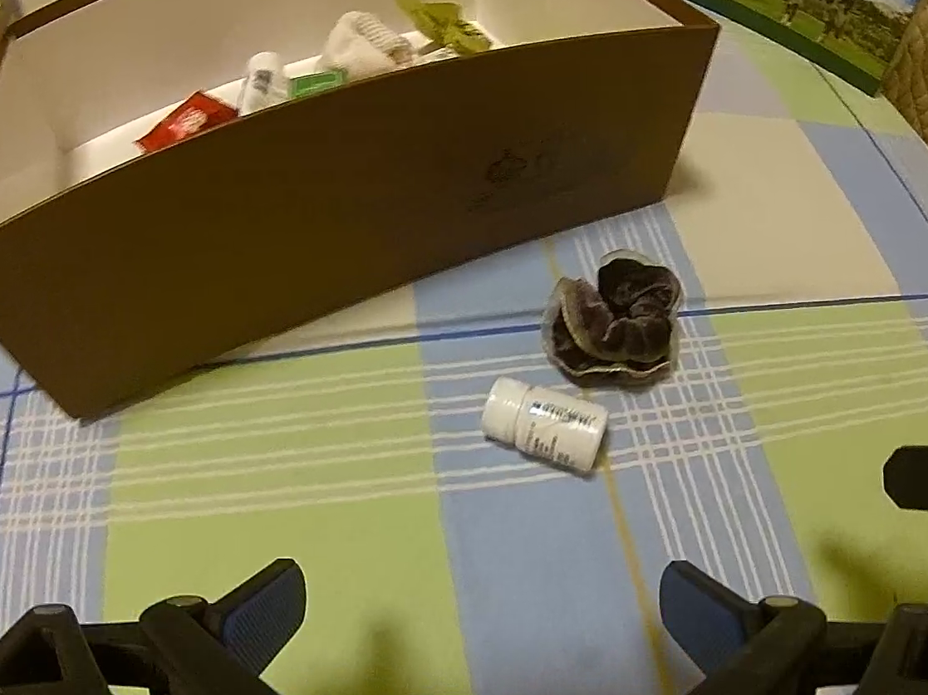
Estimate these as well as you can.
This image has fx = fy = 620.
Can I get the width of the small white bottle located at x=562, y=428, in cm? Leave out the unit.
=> 2.7
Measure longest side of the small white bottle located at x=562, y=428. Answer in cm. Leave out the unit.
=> 4.8
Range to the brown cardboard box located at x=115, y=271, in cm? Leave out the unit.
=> 19.5
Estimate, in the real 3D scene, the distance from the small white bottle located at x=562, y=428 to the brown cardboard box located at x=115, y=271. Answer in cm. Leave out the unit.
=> 18.0
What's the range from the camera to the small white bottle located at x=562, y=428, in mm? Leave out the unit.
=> 233
